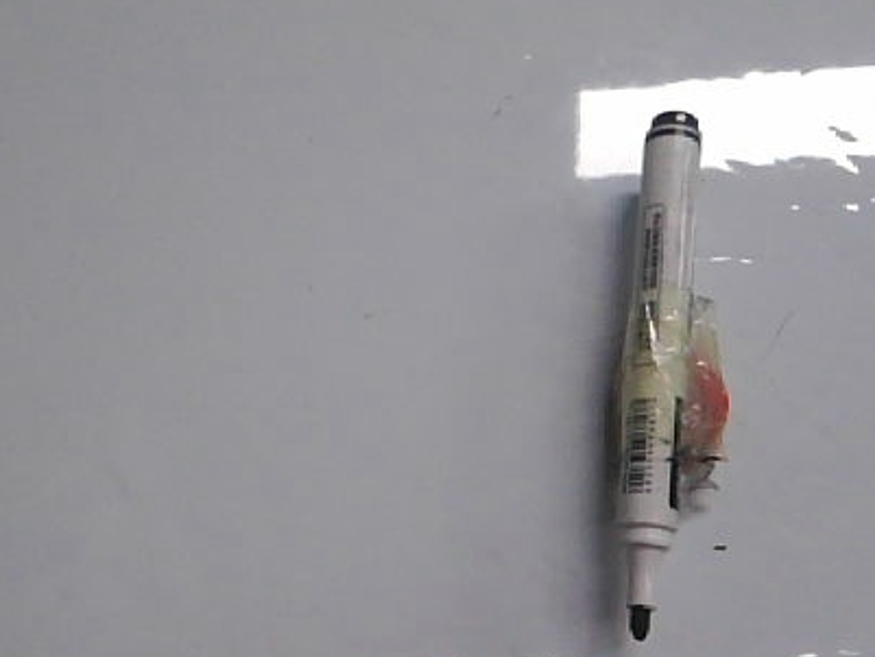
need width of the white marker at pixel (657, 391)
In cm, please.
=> 1.5 cm or so.
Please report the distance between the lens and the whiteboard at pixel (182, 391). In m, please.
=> 0.287 m, roughly.
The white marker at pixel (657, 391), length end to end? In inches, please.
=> It's about 5.3 in long.
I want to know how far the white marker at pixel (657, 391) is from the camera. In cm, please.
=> That's 26.2 cm.
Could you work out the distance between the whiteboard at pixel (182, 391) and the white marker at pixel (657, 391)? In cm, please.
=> Somewhere around 12.5 cm.
